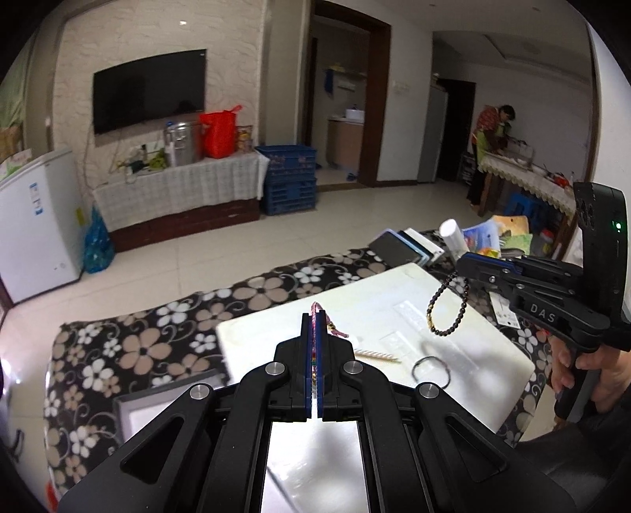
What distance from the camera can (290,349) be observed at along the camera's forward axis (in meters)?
0.09

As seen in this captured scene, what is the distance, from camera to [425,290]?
35.5cm

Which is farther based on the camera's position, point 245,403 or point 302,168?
point 302,168

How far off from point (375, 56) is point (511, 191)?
2.23m

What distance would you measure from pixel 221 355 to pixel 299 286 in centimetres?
21.6

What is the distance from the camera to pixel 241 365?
23.4cm

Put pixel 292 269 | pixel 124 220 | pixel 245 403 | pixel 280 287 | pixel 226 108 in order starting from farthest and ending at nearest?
pixel 226 108 > pixel 124 220 > pixel 292 269 > pixel 280 287 > pixel 245 403

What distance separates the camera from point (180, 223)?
1452 mm

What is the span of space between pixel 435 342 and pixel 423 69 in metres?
3.22

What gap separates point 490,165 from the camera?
1952mm

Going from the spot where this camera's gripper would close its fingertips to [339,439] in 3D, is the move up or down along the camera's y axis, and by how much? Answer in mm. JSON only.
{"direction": "down", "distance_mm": 123}

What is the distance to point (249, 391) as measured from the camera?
0.214ft

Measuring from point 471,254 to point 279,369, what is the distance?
7.46 inches

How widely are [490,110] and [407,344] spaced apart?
329.6 centimetres

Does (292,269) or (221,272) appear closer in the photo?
(292,269)

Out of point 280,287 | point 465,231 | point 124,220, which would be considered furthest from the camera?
point 124,220

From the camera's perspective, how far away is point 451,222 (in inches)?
19.42

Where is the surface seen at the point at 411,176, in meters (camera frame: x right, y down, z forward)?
(1.293, -1.142, 2.948)

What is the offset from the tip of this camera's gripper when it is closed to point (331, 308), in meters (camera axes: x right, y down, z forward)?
(0.021, 0.027, 0.184)

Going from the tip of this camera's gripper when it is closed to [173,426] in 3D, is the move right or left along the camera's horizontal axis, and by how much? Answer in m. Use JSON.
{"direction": "left", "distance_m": 0.041}

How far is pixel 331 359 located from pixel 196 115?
1959 millimetres

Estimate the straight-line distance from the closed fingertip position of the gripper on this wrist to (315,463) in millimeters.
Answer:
137

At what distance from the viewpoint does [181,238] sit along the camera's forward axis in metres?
1.49

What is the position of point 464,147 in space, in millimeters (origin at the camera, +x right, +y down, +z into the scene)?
(2605, -1994, 3337)

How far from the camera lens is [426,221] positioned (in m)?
2.02

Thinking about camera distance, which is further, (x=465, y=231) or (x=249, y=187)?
(x=249, y=187)

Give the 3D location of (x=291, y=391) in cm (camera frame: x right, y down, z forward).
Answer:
(-0.8, 4.2, 7.1)
